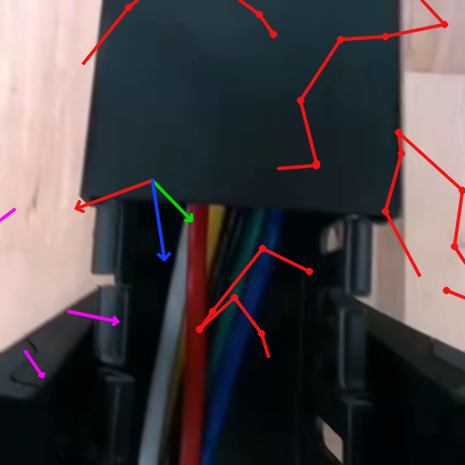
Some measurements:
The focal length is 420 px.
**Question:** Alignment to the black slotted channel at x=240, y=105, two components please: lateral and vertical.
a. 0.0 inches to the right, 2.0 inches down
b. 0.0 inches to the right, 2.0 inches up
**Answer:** b. 0.0 inches to the right, 2.0 inches up

